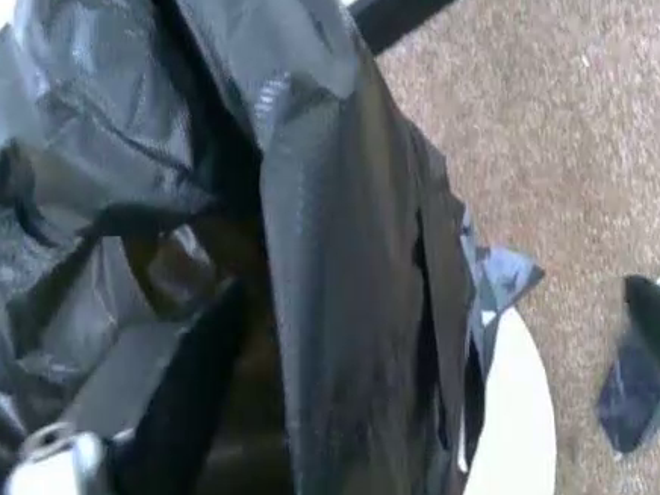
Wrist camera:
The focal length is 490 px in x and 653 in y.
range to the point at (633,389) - 11.0 inches
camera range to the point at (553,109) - 13.6 inches
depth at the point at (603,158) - 12.6 inches
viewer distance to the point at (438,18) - 16.7 inches
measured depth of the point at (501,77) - 14.9 inches
